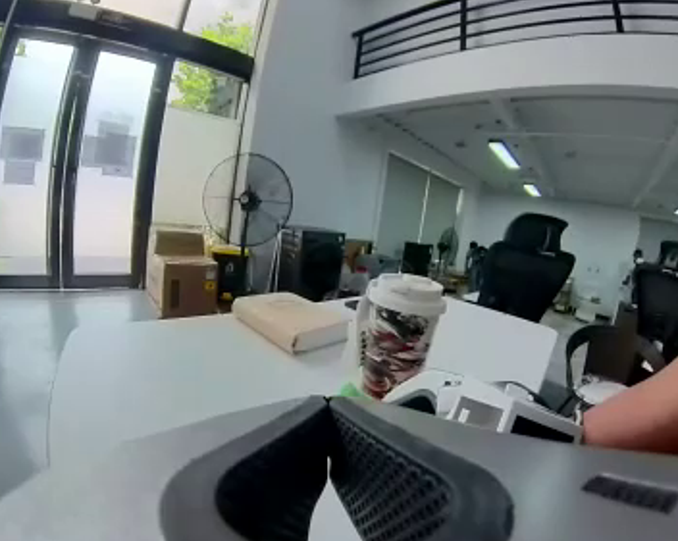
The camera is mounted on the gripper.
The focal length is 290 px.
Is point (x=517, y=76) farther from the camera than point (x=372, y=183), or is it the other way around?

point (x=372, y=183)

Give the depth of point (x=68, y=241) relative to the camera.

2.11 meters

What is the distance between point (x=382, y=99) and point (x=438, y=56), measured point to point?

0.81 meters

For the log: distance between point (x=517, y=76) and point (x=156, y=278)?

3.63 meters

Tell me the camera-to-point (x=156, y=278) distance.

2.25 meters

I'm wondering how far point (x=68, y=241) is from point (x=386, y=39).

4.39 meters

